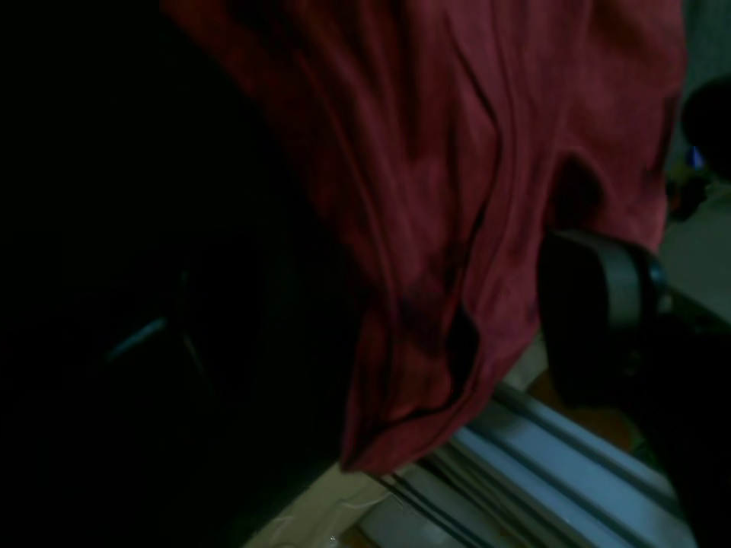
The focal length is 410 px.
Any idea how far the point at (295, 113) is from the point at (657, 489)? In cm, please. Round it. 27 cm
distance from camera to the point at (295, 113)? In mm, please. Its depth is about 94 mm.
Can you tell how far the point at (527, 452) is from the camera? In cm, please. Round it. Close to 24 cm.
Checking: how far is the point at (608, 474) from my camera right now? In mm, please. Roughly 224 mm from the viewpoint.
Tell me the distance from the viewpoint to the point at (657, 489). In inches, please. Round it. I'd estimate 8 in.
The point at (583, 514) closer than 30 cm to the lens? Yes
